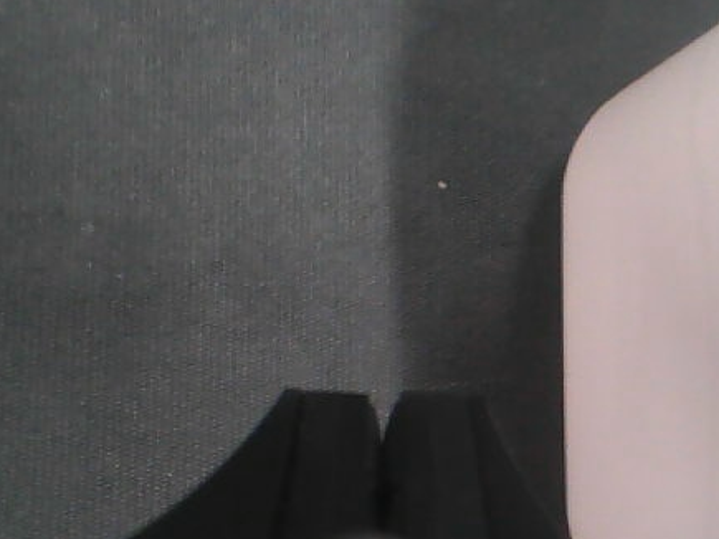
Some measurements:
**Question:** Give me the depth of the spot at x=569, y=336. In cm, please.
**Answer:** 26.1 centimetres

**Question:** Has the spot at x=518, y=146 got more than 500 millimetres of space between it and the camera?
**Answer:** nope

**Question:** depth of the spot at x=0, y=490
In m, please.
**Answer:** 0.244 metres

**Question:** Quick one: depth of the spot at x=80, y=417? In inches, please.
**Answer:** 9.9 inches

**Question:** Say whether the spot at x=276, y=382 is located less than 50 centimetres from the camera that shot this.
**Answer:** yep

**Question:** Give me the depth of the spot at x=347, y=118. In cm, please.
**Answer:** 27.3 centimetres

